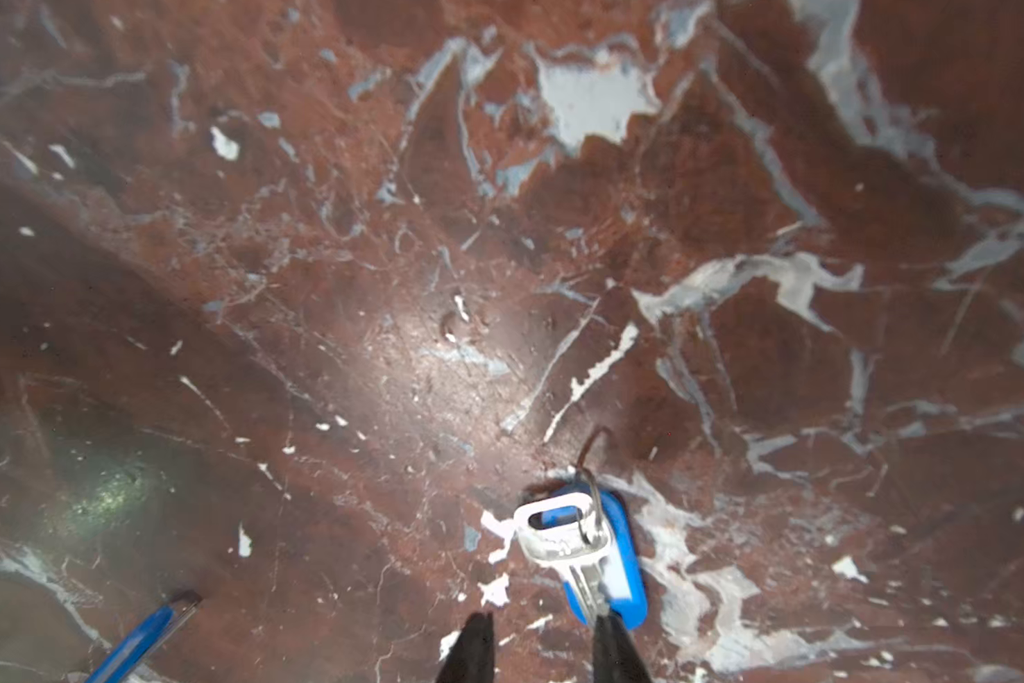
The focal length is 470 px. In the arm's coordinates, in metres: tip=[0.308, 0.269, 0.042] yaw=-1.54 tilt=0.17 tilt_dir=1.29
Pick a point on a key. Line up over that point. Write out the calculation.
Key: pixel (565, 535)
Going straight down, the gripper lands at: (561, 525)
Gap right in the image ≈ 0.002 m
Gap up in the image ≈ -0.003 m
Image right, in the arm's axes = (cos(yaw), sin(yaw)) = (cos(-1.54), sin(-1.54)) = (0.031, -1.000)
Image up, in the arm's axes = (-sin(yaw), cos(yaw)) = (1.000, 0.031)
Move = gap right × image right + gap up × image up = 0.002 × (0.031, -1.000) + (-0.003) × (1.000, 0.031) = (-0.003, -0.002) m
Target = tip + move = (0.308, 0.269) + (-0.003, -0.002) = (0.305, 0.267) m
Distance to move = √((-0.003)² + (-0.002)²) = 0.004 m
Already lined up (within 0.02 m)? 0.004 < 0.02, so yes
